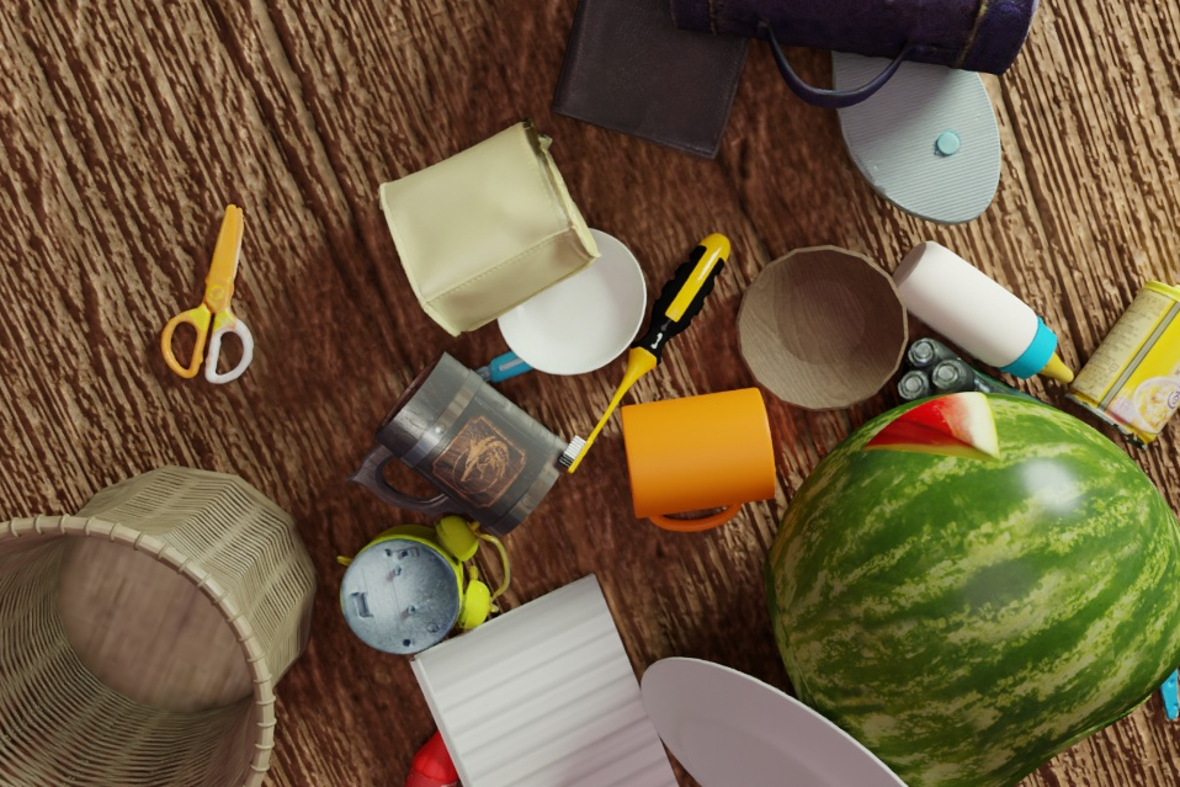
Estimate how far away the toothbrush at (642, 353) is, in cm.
76.6
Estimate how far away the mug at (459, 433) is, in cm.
76.6
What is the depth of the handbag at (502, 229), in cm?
74.4
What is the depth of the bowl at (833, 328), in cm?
78.8
